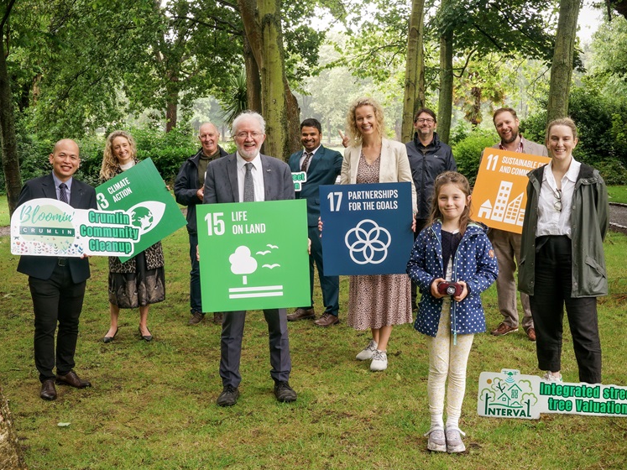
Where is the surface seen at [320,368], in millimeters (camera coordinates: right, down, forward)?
(63, 1253, 6390)

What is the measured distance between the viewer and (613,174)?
2435 cm

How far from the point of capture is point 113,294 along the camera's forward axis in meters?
7.19

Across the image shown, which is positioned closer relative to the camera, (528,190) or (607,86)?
(528,190)

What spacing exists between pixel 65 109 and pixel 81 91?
0.86 meters

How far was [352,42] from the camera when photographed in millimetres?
27613

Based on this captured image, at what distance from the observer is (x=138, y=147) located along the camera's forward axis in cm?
2516

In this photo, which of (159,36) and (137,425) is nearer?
(137,425)

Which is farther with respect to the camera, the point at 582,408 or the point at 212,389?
the point at 212,389

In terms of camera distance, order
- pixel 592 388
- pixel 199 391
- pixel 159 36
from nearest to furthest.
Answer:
pixel 592 388, pixel 199 391, pixel 159 36

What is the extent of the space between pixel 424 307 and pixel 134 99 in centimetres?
1733

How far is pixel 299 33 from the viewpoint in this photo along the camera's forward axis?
74.4ft

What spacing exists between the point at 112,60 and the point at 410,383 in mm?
14255

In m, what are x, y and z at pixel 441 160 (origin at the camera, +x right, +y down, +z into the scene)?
(1.42, -0.83, 7.55)

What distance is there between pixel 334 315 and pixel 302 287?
2.92 meters

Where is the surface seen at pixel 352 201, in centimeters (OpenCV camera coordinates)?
(33, -29, 585)

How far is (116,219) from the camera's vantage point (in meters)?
5.89

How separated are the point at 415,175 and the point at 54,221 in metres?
3.88

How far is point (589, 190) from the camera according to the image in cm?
502

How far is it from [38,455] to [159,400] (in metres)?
1.21

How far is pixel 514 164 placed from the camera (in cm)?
689

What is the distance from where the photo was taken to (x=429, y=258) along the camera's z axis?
452cm

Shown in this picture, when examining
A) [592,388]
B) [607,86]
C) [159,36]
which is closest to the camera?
[592,388]
